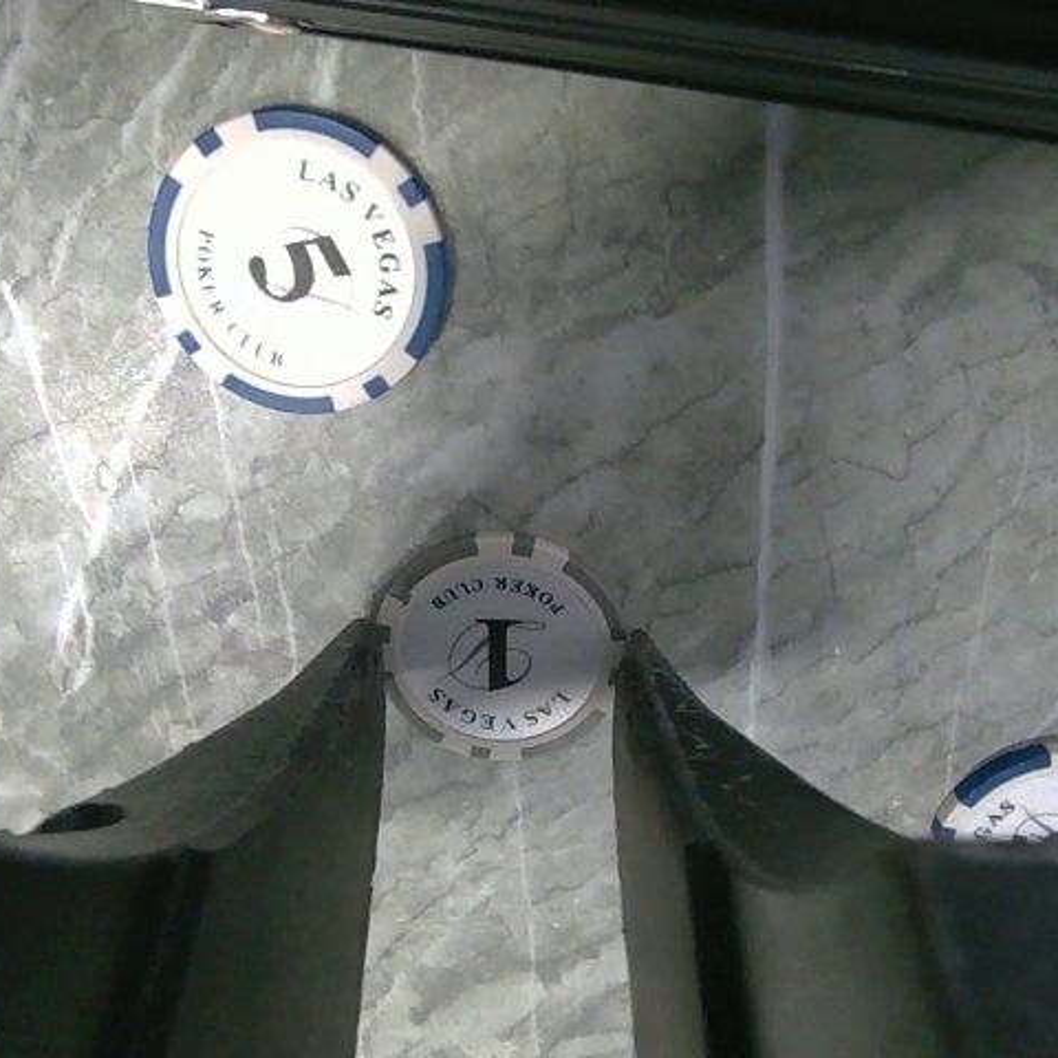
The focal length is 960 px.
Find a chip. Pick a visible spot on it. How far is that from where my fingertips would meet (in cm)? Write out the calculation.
Where the fingertips would meet: at (509, 646), depth ≈ 14.9 cm
Chip: at (300, 276), depth ≈ 12.7 cm
Ahead = object depth − fingertip depth = 12.7 − 14.9 = -2.2 cm
Right of the fingertips ≈ -2.7 cm
Down from the fingertips ≈ -5.2 cm
Distance = √(ahead² + right² + down²) = √((-2.2)² + (-2.7)² + (-5.2)²) = 6.3 cm
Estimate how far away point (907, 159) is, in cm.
12.3
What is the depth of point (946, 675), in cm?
15.3
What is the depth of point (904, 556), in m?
0.145
